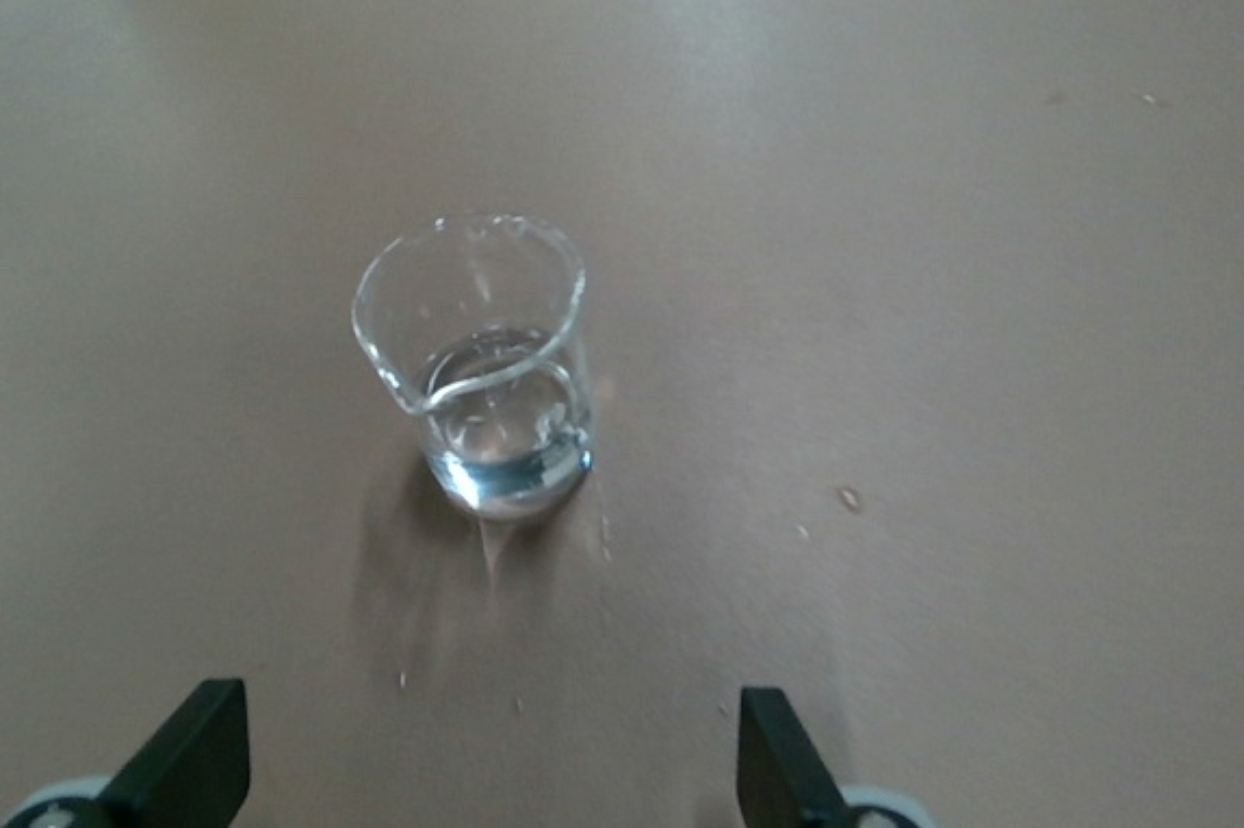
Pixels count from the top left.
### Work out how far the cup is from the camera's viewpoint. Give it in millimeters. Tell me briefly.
About 244 mm from the camera.

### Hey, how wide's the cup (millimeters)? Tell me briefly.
Approximately 55 mm.

